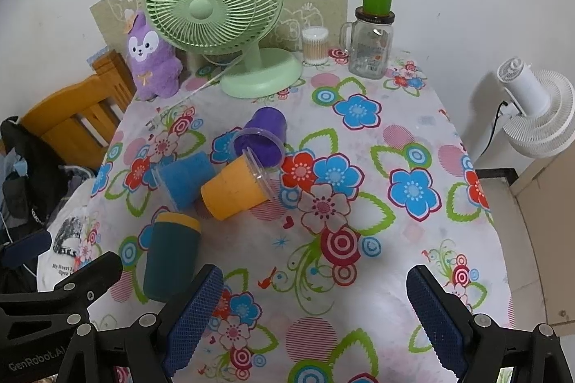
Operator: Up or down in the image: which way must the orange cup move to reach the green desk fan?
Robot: up
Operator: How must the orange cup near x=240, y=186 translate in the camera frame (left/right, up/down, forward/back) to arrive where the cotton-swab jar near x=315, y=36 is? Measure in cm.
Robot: 9.0cm to the right, then 31.9cm up, then 15.0cm forward
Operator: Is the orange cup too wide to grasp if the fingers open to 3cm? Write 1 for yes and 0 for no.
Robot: 1
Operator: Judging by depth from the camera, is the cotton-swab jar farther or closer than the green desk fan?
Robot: farther
